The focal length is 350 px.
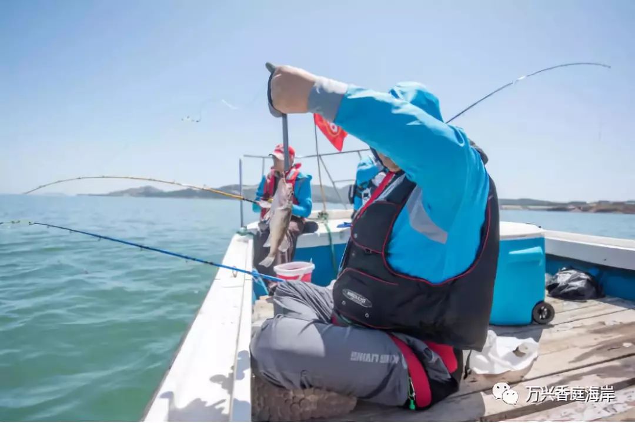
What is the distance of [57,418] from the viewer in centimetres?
325

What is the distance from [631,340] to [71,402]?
495cm

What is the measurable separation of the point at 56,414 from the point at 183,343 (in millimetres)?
2412

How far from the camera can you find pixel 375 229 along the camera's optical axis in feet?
5.45

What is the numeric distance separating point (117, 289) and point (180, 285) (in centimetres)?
127

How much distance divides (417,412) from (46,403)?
3.70 meters

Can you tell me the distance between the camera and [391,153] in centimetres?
125

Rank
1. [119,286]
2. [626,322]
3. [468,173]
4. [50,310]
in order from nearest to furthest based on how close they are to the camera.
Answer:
1. [468,173]
2. [626,322]
3. [50,310]
4. [119,286]

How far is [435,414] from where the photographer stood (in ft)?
5.55

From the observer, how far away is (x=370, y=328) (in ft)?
5.53

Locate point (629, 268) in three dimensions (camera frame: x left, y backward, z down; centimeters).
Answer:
(-323, -361, 59)

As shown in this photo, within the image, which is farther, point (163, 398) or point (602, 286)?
point (602, 286)

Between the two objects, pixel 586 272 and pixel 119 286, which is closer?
pixel 586 272

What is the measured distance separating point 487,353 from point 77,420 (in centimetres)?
374

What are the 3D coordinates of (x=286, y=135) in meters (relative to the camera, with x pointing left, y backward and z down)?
(0.15, -1.70, -0.37)

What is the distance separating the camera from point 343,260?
1.90m

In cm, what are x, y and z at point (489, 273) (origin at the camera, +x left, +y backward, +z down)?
(-78, -158, 28)

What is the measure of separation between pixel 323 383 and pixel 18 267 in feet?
34.7

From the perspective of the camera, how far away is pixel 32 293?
683 cm

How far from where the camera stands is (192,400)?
1.48 meters

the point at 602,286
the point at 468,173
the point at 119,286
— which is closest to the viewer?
the point at 468,173

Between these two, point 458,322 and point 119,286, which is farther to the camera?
point 119,286

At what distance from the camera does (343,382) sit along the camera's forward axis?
1544 mm
